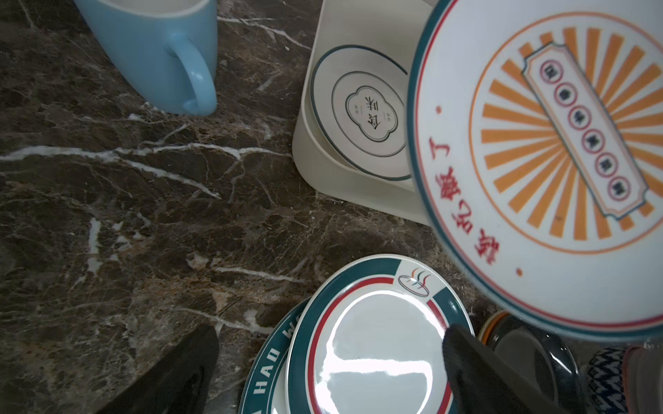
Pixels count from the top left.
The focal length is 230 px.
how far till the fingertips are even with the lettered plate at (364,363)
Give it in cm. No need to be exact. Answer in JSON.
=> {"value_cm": 7}
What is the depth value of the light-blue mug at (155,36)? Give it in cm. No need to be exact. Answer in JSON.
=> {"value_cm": 14}
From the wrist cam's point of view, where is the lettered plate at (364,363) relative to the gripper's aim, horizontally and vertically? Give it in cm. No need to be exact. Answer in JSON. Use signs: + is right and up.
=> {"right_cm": 4, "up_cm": -14}
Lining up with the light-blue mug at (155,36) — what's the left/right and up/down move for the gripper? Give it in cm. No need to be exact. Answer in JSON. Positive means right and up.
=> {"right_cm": -10, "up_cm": 11}
